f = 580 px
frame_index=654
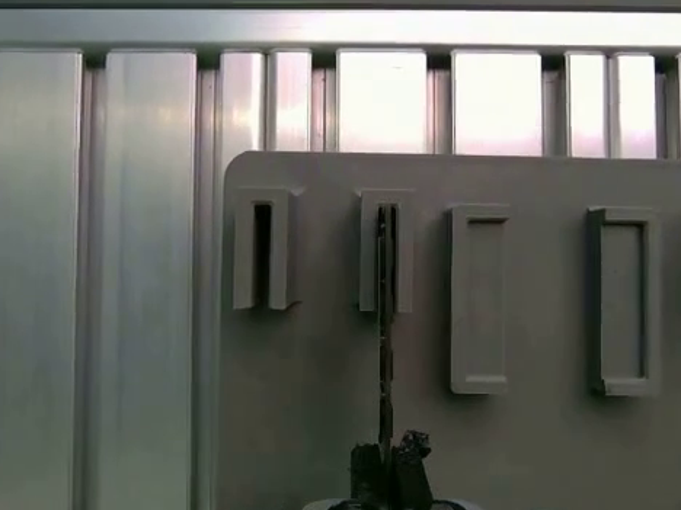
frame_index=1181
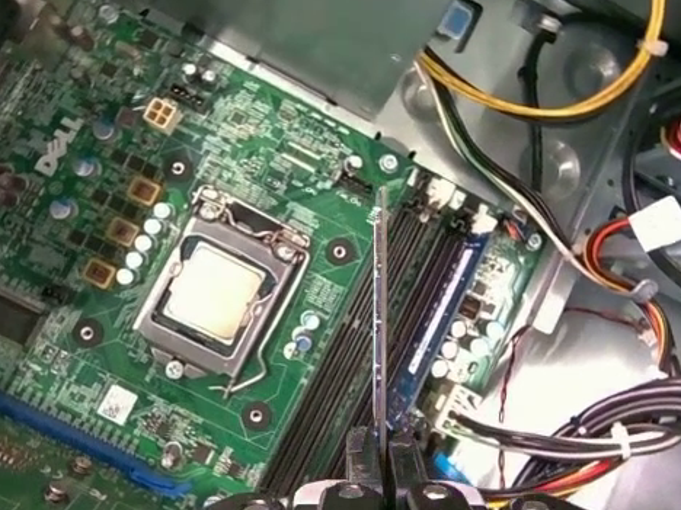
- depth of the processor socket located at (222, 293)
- The depth is 23.3 centimeters.
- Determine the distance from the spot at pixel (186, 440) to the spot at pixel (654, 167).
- They're about 23.3 centimeters apart.
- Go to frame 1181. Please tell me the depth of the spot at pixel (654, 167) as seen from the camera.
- Close to 25.3 centimeters.
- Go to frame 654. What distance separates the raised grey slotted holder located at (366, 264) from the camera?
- 18.2 centimeters from the camera.
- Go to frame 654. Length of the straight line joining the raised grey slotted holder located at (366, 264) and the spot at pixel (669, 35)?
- 13.3 centimeters
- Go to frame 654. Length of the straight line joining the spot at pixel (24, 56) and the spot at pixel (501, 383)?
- 19.1 centimeters
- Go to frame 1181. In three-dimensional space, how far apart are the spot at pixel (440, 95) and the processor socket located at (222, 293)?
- About 12.2 centimeters, straight-line.
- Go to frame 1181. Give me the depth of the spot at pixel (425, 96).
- That's 26.0 centimeters.
